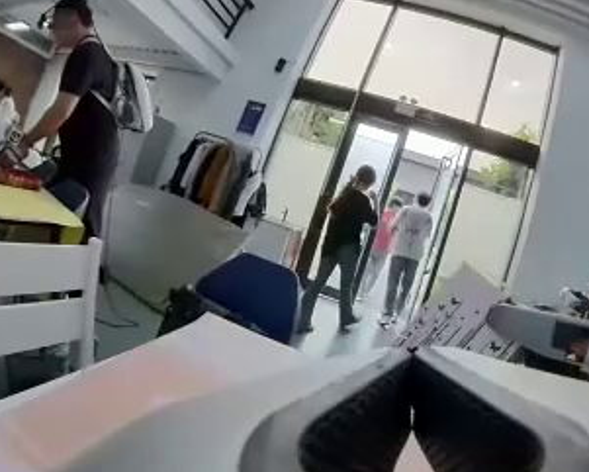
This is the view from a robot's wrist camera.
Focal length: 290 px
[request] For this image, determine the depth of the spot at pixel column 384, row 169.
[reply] roughly 3.70 metres
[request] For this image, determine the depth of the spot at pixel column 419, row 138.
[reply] roughly 3.51 metres
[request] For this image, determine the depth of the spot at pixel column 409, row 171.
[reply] roughly 3.57 metres
